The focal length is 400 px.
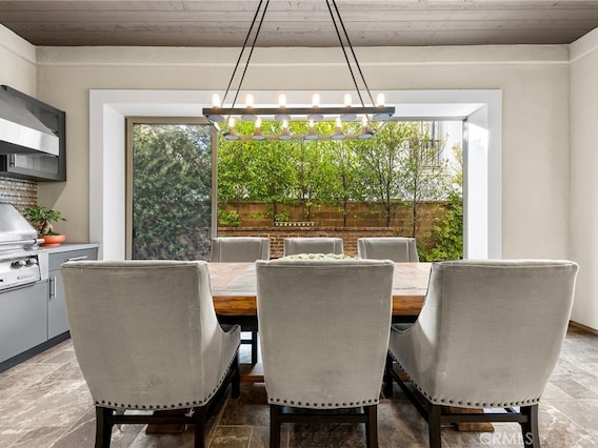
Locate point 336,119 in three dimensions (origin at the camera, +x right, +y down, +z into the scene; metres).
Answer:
(0.23, -0.65, 2.52)

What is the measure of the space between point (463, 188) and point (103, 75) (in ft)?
13.5

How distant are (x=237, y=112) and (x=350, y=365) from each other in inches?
62.9

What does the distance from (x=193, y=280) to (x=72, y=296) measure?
47 cm

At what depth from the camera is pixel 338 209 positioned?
500 centimetres

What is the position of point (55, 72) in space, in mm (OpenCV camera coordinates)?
(-2506, -1563, 4115)

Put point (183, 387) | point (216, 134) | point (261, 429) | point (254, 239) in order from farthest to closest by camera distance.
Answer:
point (216, 134) → point (254, 239) → point (261, 429) → point (183, 387)

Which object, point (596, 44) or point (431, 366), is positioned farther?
point (596, 44)

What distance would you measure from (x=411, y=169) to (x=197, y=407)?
13.4 ft

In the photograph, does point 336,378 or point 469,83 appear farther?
point 469,83

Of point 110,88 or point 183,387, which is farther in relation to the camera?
point 110,88

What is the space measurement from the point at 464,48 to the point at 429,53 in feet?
1.18

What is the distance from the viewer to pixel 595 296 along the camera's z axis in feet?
12.3

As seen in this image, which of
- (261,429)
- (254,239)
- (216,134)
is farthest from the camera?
(216,134)

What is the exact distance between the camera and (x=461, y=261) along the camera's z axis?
154 centimetres

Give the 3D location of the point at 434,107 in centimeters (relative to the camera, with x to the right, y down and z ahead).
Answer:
(141, -121, 423)

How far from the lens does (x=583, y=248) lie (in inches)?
152

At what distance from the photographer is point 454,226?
4.91 meters

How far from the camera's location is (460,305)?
1.52 meters

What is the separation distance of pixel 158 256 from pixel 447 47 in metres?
3.88

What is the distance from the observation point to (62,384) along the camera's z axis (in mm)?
2610

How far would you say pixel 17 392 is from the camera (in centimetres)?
248

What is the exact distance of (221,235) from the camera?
486 centimetres
